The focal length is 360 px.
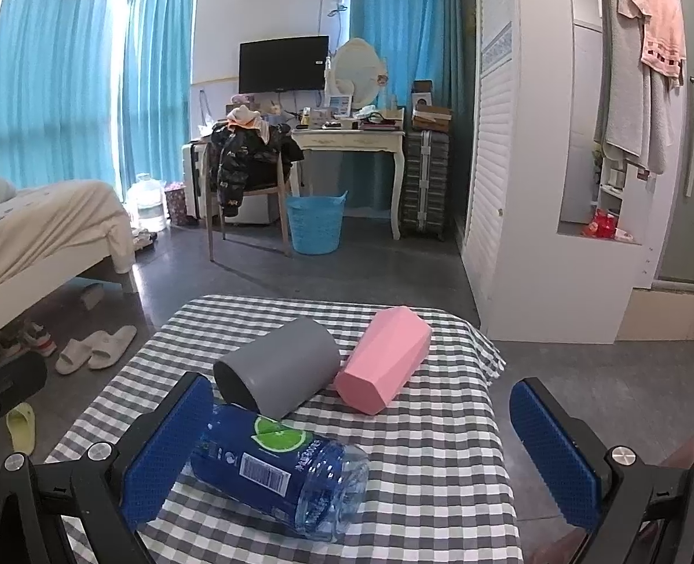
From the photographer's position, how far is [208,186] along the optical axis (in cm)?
176.3

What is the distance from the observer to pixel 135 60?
8.477ft

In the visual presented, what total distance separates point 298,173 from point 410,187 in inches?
29.86

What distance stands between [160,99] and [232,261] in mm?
2087

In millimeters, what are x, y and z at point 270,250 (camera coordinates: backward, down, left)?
(-2096, -188, 454)

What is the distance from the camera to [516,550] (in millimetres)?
171

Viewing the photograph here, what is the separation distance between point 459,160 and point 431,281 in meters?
0.946

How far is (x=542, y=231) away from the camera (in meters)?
1.043

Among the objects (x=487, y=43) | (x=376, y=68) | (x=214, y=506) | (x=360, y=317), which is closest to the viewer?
(x=214, y=506)

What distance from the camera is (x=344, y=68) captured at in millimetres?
2210

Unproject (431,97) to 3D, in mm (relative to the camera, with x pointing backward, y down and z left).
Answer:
(-2236, -1297, -584)

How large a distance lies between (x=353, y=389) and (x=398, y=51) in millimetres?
2574

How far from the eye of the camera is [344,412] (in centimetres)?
30.9

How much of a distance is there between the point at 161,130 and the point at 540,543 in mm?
3735

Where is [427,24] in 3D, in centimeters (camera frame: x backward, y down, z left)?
(-202.3, -183.1, -55.1)

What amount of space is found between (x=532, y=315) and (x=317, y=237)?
4.026 ft

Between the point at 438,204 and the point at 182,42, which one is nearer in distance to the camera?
the point at 438,204

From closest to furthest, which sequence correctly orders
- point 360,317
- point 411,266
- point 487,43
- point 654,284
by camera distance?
point 360,317 → point 654,284 → point 487,43 → point 411,266

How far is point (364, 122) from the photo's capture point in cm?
211.6

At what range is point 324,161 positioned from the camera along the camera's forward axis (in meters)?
2.536

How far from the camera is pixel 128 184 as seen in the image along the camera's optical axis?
10.057 feet

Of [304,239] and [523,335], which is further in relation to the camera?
[304,239]

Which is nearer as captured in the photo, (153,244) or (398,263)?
(398,263)
